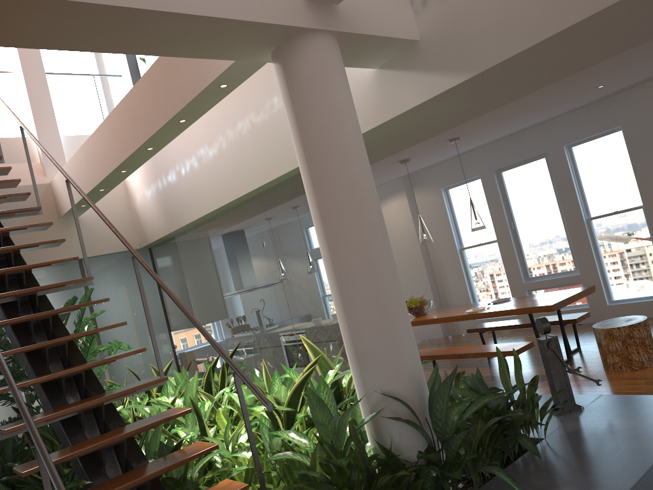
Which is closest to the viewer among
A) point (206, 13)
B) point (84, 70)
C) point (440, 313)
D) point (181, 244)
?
point (206, 13)

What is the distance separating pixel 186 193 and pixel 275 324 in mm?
1523

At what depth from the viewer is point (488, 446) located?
109 inches

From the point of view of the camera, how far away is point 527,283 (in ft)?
26.4

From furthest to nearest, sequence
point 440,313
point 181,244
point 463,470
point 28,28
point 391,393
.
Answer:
point 440,313 → point 181,244 → point 463,470 → point 391,393 → point 28,28

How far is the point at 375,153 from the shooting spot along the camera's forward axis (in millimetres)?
4188

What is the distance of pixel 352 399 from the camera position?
331 centimetres

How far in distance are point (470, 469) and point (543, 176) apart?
591 cm

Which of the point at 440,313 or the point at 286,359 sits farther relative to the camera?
the point at 440,313

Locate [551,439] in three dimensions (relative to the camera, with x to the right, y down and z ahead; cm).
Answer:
(118, 102, 295)

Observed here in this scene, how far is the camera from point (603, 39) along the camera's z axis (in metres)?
2.75

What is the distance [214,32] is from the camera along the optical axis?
2328 mm

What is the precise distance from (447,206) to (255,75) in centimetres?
540

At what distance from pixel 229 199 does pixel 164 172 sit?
1177mm

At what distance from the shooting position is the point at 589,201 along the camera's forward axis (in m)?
7.31

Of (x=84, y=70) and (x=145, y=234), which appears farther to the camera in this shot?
(x=84, y=70)

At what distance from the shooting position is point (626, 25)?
8.57ft

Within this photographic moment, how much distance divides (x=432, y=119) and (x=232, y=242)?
2.27m

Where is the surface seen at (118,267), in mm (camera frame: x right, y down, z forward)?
(-2266, 240, 6175)

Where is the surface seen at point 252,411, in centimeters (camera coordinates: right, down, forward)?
(-51, 114, 387)

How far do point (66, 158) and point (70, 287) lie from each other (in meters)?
3.08

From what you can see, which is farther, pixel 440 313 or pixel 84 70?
pixel 84 70

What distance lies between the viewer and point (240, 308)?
5.13 metres
